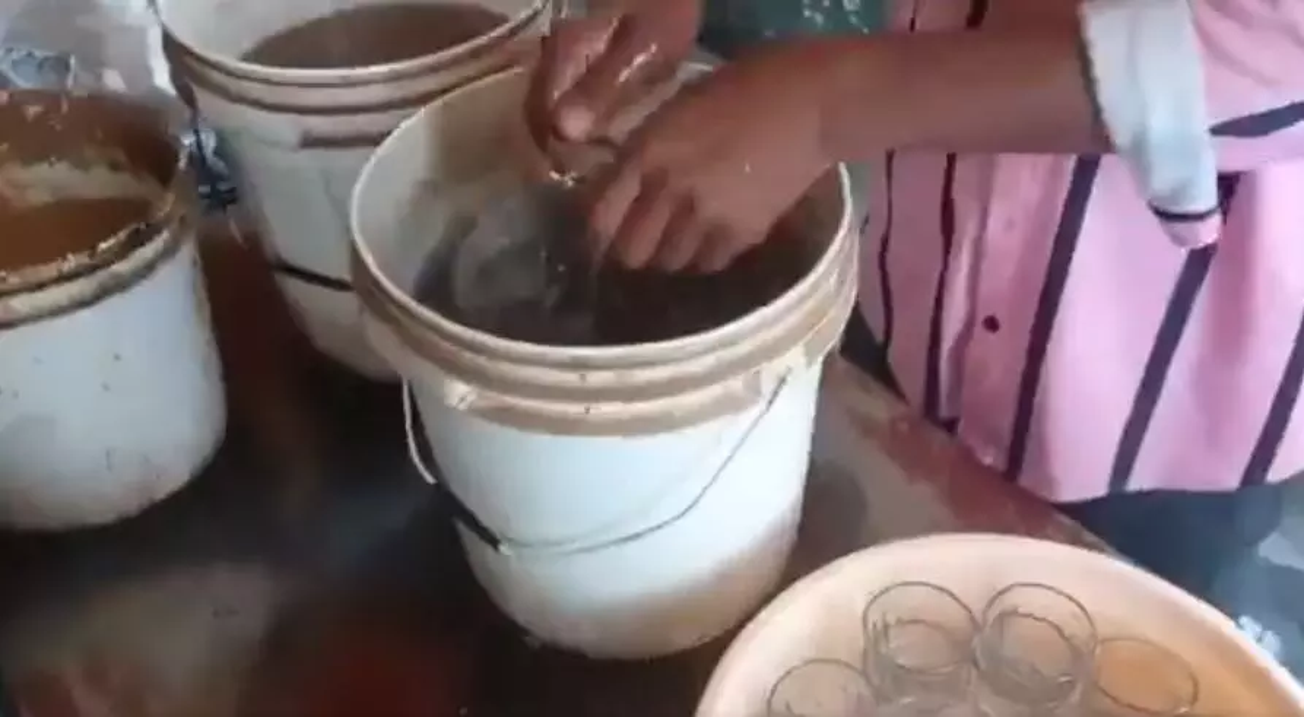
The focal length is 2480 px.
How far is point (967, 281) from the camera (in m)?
1.604
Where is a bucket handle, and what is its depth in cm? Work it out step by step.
Location: (562, 546)
Edges: (431, 485), (717, 482)
Span in the image = sqrt((717 - 431)**2 + (485 - 482)**2) = 286 px
Actual span ~ 16.1 cm
Depth = focal length * actual span / span in the image = 2480 * 16.1 / 286 = 139.6 cm
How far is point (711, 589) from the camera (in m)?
1.401
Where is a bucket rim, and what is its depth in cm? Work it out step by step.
Location: (573, 351)
Edges: (349, 232), (809, 289)
Span in the image = sqrt((809 - 349)**2 + (289 - 232)**2) = 464 px
Actual span ~ 24.0 cm
Depth = focal length * actual span / span in the image = 2480 * 24.0 / 464 = 128.3 cm
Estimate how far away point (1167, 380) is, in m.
1.591
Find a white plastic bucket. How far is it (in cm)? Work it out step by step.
Location: (597, 428)
Edges: (378, 152), (760, 599)
Span in the image = sqrt((760 - 378)**2 + (599 - 152)**2) = 588 px
Actual span ~ 31.7 cm
Depth = focal length * actual span / span in the image = 2480 * 31.7 / 588 = 133.7 cm
